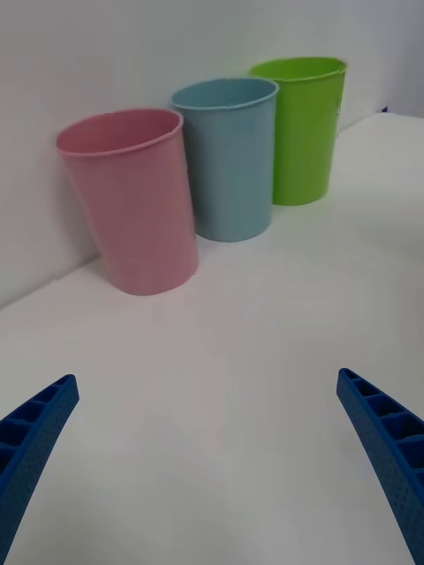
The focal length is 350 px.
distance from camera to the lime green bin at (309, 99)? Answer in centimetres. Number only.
54.4
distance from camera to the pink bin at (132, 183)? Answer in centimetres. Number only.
40.4
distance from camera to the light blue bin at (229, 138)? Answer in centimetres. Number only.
48.3
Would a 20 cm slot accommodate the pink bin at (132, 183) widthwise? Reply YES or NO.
YES
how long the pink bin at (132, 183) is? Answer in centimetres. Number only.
26.4
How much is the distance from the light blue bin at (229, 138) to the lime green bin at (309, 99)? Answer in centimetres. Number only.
16.8
